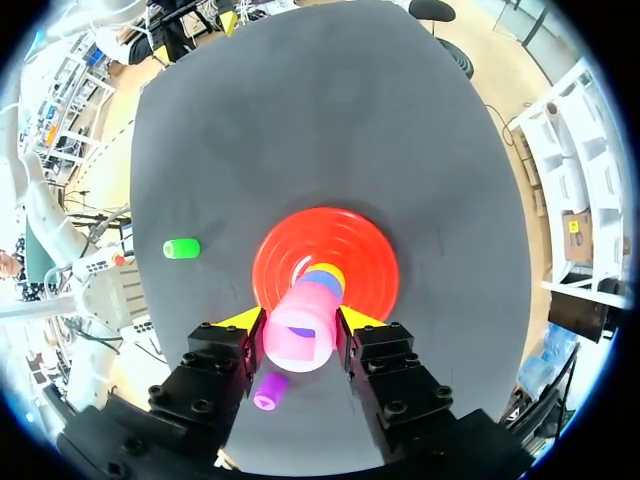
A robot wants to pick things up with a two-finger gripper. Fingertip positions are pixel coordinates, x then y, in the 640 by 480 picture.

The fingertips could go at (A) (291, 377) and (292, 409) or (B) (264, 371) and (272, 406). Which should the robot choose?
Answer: B

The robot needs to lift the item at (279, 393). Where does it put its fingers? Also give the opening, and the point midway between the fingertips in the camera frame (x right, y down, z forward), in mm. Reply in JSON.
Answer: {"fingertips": [[252, 387], [291, 392]], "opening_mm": 58, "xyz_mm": [-50, 216, 230]}

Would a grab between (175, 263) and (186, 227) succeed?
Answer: Yes

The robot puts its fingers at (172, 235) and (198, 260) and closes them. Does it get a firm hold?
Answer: Yes

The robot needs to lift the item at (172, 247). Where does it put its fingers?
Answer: [[184, 232], [185, 264]]

